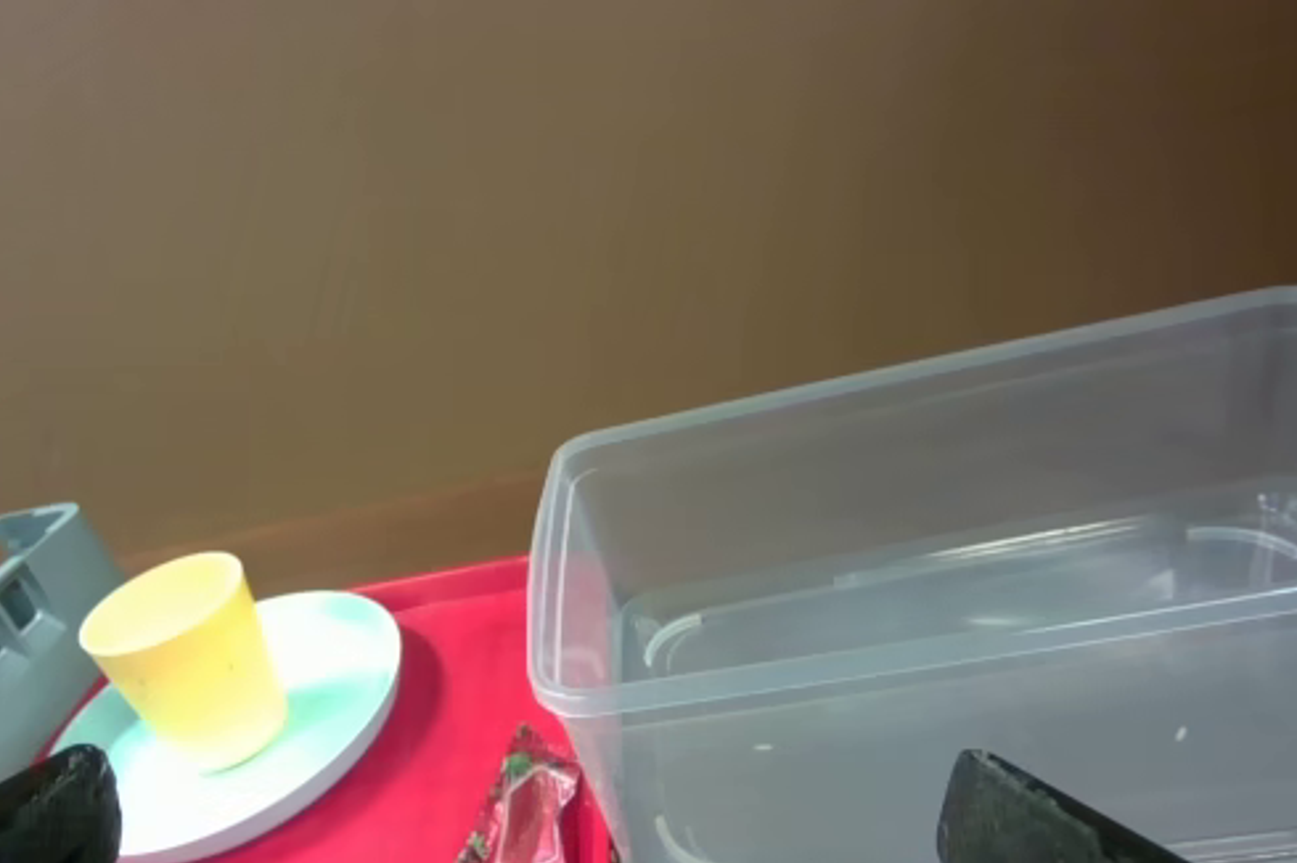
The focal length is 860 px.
Prompt: I'm curious, is the cup located at (170, 636) wider than 4cm?
[A] Yes [B] No
Response: A

Prompt: Horizontally speaking, does the cup located at (170, 636) need to move left or right to be in the middle of the image?
[A] left [B] right
Response: B

